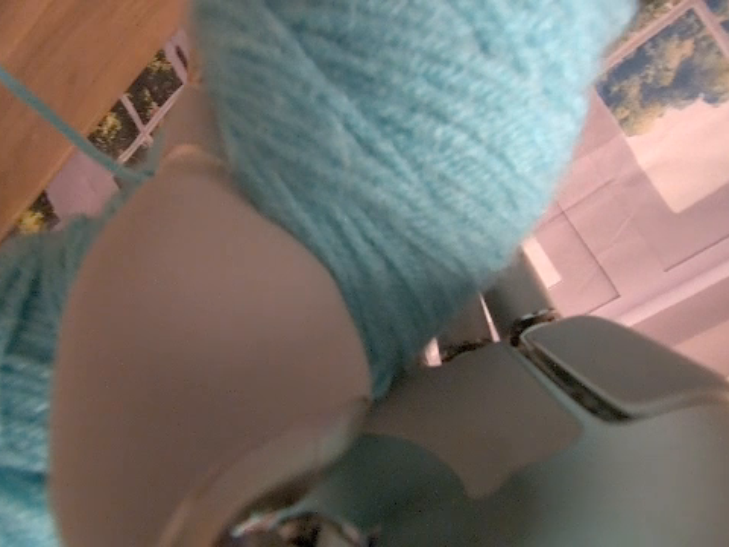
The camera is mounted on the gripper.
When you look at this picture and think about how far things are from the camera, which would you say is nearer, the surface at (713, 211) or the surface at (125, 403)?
surface at (125, 403)
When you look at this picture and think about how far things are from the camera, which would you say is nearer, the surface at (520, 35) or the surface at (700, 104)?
surface at (520, 35)
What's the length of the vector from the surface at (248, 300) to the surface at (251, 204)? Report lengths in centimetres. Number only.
2
